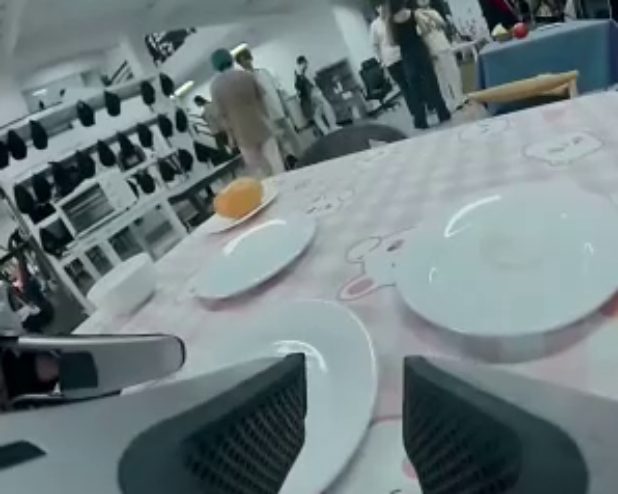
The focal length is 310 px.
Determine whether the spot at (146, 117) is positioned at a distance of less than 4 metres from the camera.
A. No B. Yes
B
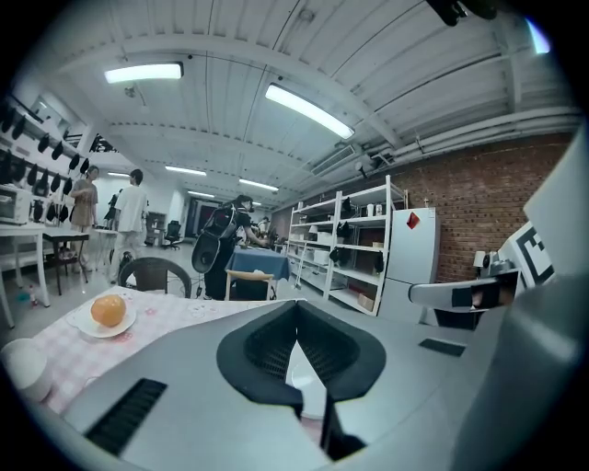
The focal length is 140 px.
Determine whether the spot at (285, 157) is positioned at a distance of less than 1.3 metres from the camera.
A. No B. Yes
A
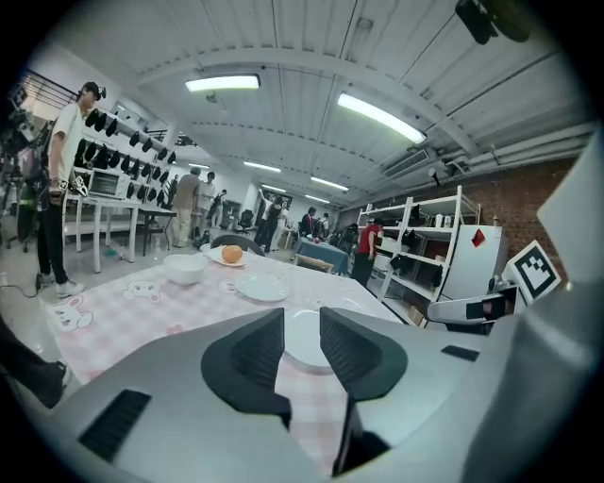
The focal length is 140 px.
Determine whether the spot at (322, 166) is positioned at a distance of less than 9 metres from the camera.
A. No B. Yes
B
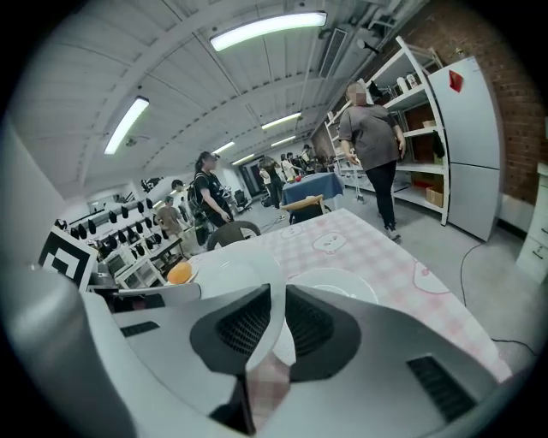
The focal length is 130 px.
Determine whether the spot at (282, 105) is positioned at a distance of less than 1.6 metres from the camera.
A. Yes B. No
B
